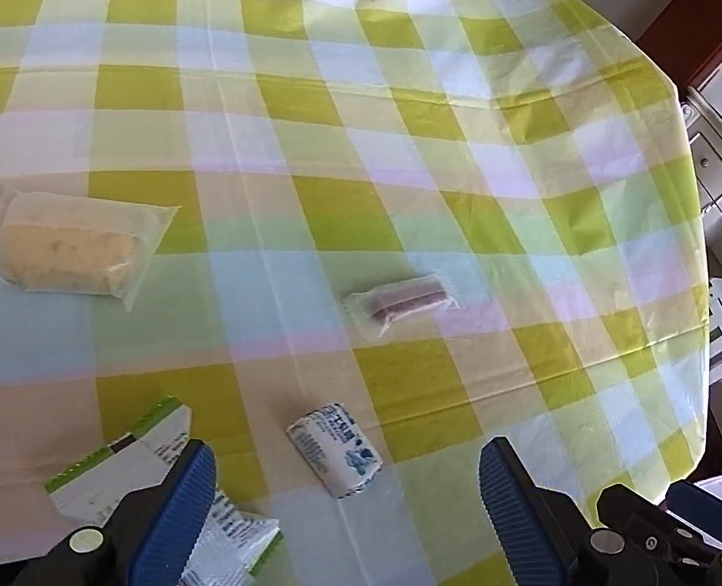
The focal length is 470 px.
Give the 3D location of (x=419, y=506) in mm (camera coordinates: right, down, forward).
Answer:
(25, 90, 186)

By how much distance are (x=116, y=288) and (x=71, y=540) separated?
0.12 m

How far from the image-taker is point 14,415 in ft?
0.43

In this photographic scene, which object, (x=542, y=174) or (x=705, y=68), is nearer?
(x=542, y=174)

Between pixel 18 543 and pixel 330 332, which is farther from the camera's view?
pixel 330 332

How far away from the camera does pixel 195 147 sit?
246 millimetres

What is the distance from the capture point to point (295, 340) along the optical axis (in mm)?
206

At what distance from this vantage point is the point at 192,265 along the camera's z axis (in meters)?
0.20

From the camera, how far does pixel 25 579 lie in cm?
5.9

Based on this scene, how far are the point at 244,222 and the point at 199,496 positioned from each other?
0.519 feet

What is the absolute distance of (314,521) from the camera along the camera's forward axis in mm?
163

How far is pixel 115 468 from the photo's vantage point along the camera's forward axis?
130 millimetres

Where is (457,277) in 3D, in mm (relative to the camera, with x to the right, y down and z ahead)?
(58, -10, 282)

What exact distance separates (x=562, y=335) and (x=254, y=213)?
212 millimetres

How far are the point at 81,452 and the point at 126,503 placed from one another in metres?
0.08

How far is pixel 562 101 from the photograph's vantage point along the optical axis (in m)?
0.40

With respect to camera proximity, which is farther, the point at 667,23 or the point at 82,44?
the point at 667,23

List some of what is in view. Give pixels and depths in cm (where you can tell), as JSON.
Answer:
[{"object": "clear-wrapped pale cake", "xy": [71, 248]}, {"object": "bench", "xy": [271, 49], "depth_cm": 33.7}]
